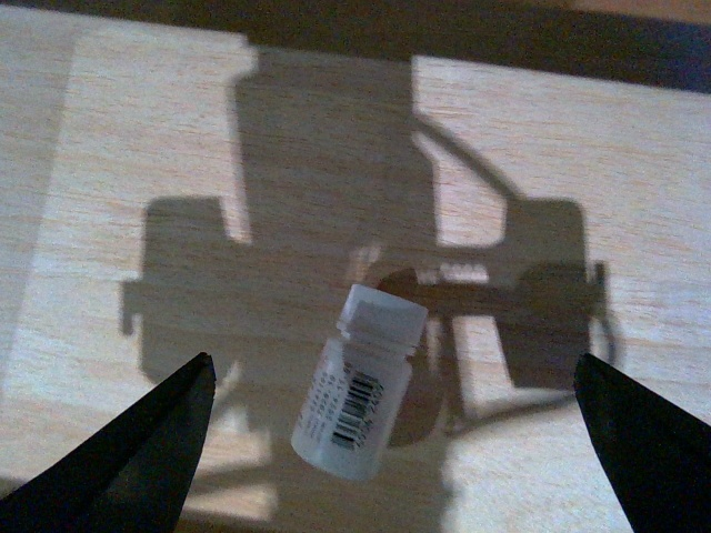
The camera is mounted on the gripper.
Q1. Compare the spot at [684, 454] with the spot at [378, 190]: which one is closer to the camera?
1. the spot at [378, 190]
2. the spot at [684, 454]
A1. 2

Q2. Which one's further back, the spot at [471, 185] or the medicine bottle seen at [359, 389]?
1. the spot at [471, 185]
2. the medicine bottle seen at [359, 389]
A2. 1

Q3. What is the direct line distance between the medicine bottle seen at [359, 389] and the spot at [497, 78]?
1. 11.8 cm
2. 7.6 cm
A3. 1

